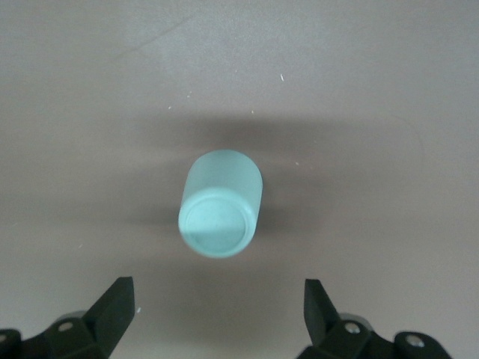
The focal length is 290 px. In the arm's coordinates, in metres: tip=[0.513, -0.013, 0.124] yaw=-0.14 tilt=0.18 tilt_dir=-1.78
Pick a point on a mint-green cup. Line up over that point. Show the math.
Mint-green cup: at (223, 187)
Spot straight below the gripper: (226, 243)
Error right in the picture ~ -0.001 m
Error up in the picture ~ 0.039 m
Picture right, in the arm's axes = (cos(yaw), sin(yaw)) = (cos(-0.14), sin(-0.14)) = (0.990, -0.140)
Picture up, in the arm's axes = (-sin(yaw), cos(yaw)) = (0.140, 0.990)
Move = error right * picture right + error up * picture up = -0.001 * (0.990, -0.140) + 0.039 * (0.140, 0.990) = (0.004, 0.039) m
Goal = tip + move = (0.513, -0.013) + (0.004, 0.039) = (0.517, 0.026) m
Distance to move = sqrt(0.004**2 + 0.039**2) = 0.039 m
Lined up before moving (within 0.02 m)? 0.039 >= 0.02, so no
